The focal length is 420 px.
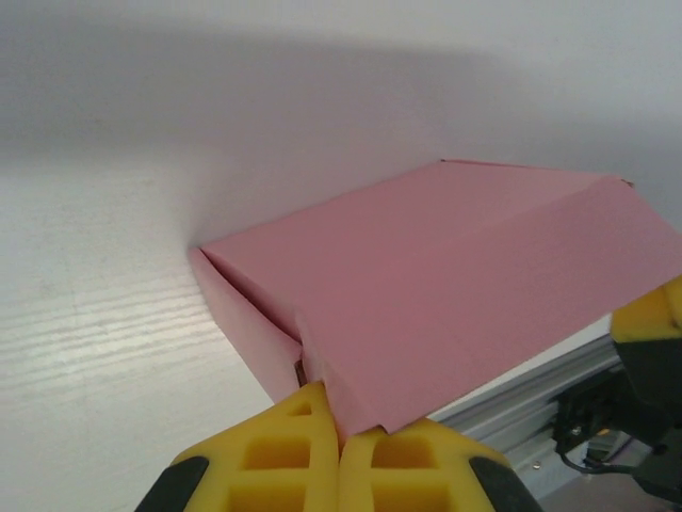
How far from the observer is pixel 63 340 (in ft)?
0.537

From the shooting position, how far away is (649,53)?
35.3cm

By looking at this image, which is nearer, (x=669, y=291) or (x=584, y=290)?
(x=584, y=290)

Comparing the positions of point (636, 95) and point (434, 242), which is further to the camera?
point (636, 95)

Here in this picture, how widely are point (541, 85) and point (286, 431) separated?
301 millimetres

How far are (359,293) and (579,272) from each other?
0.054 metres

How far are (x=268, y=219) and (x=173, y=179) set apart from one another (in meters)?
0.047

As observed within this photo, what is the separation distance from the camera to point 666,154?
0.422 meters

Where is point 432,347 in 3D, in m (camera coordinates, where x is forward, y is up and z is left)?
(0.083, -0.018, -0.019)

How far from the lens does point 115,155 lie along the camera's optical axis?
6.21 inches

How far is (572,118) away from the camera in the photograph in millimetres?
315

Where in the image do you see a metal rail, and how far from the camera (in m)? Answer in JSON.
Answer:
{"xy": [522, 410], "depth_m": 0.372}

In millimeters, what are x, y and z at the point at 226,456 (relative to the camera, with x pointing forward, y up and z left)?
(63, -30, 17)

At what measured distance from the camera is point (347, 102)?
0.679 feet

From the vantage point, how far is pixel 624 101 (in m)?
0.352

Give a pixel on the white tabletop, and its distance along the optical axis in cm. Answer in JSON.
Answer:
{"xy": [96, 352], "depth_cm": 17.2}

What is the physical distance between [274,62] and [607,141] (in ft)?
1.013

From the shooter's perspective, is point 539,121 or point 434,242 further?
point 539,121

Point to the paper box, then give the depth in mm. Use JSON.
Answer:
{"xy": [459, 277], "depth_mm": 96}

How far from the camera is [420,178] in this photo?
8.26 inches
